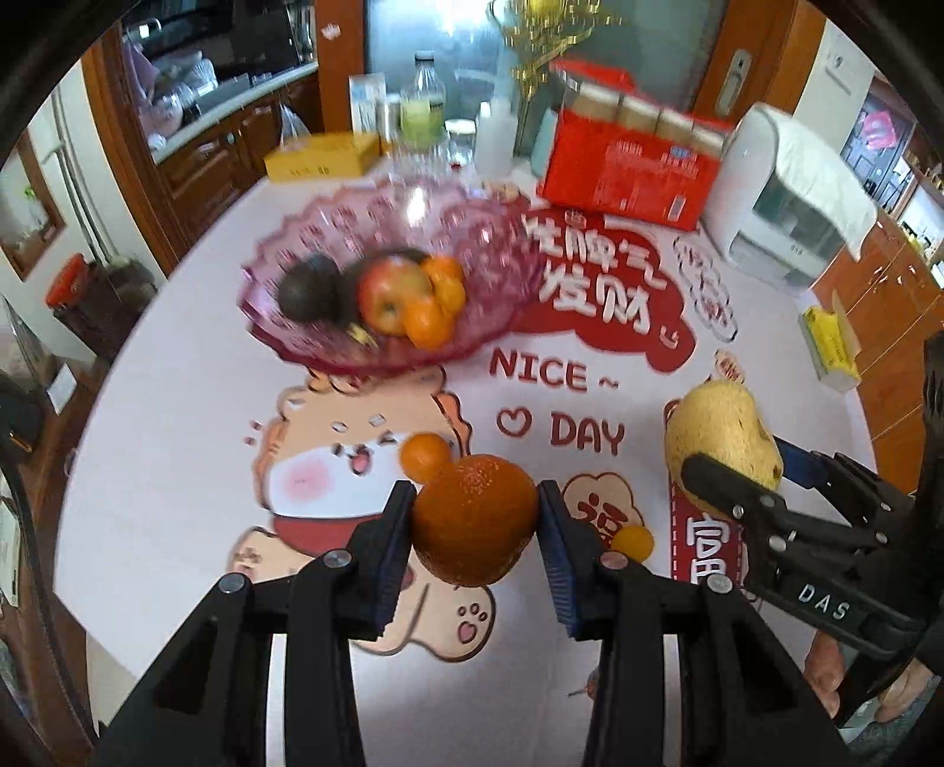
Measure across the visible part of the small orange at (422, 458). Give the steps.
Physical size ~ 3.7 cm
Opposite edges: (405, 474), (443, 439)
Size in pixels = sqrt((443 - 405)**2 + (474 - 439)**2) = 52 px
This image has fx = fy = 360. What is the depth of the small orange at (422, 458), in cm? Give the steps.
Distance from the camera = focal length * physical size / size in pixels = 360 * 3.7 / 52 = 25.6 cm
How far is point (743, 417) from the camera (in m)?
0.134
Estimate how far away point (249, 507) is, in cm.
24.6
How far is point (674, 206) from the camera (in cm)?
45.2
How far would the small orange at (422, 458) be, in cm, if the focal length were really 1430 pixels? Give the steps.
Distance from the camera = focal length * physical size / size in pixels = 1430 * 3.7 / 52 = 101.8 cm
